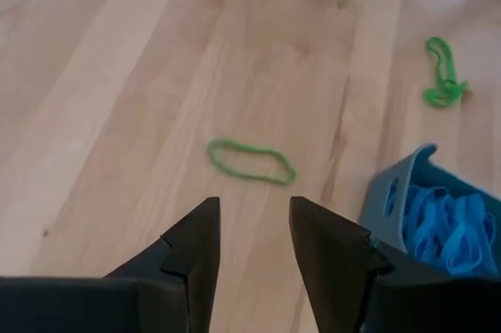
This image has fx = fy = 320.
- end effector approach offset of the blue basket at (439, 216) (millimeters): 129
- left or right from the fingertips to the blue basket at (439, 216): right
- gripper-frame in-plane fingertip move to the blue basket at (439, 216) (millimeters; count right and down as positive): [164, 75]
